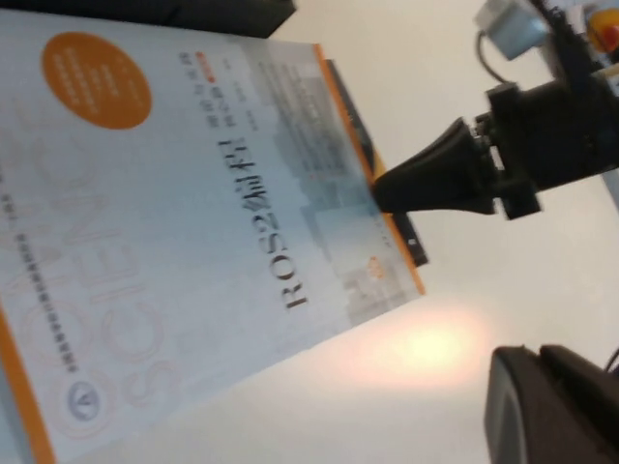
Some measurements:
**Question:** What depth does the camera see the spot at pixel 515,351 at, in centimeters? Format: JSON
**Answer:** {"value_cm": 10.7}

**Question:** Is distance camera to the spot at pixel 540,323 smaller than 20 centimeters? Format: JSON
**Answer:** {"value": false}

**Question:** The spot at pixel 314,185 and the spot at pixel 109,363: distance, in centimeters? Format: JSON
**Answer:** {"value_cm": 17.2}

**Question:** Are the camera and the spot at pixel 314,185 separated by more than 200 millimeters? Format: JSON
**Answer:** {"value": true}

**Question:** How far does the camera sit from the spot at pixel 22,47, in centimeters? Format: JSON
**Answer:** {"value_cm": 26.3}

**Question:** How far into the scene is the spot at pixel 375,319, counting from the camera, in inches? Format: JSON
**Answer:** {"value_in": 17.1}

